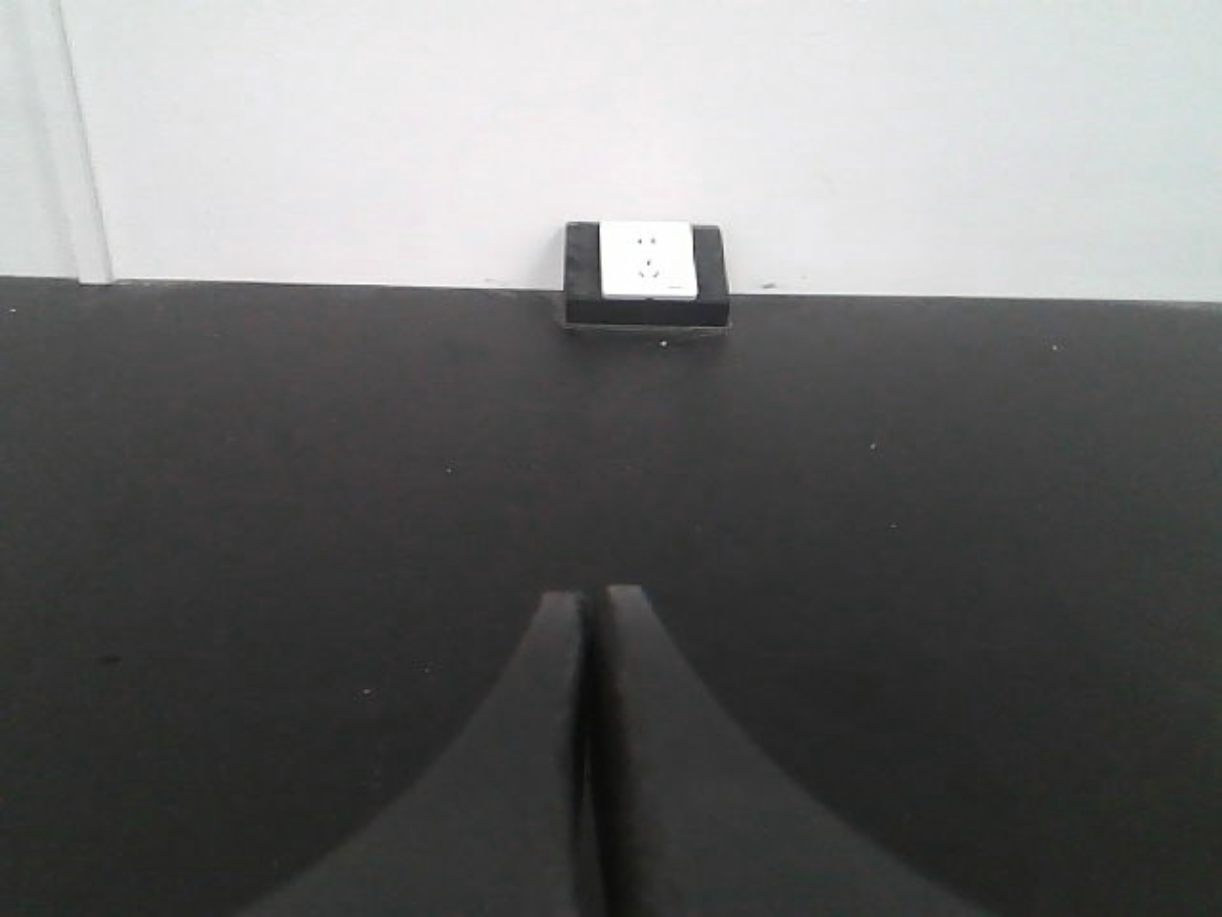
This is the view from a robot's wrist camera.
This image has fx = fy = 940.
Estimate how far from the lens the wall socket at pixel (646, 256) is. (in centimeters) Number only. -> 84.4
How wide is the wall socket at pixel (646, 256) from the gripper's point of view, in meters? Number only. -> 0.083
